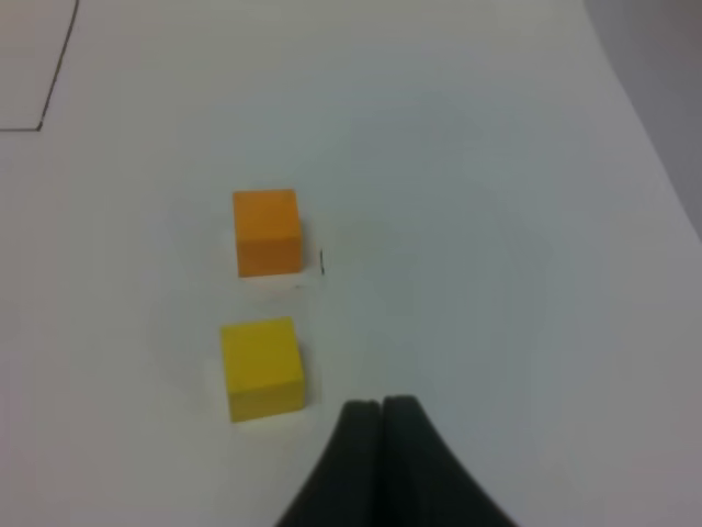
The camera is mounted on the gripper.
How do the orange cube @ 265,231 and the yellow cube @ 261,368 compare, which is closer to the camera?

the yellow cube

How do the point at 410,243 and the point at 585,71 compare, which is closer to the camera?

the point at 410,243

How do the point at 506,101 and the point at 480,399 compare, which is closer to the camera?

the point at 480,399

How do the point at 110,424 and the point at 233,119 compare, which is closer to the camera?

the point at 110,424

Give the depth of the point at 242,33 relative to the camera. A rough figure will do. Write numbers in words.

six hundred sixteen millimetres

How far from the orange cube @ 265,231 is the point at 110,424? A rough figure will do. Write numbers in words.

one hundred forty-two millimetres

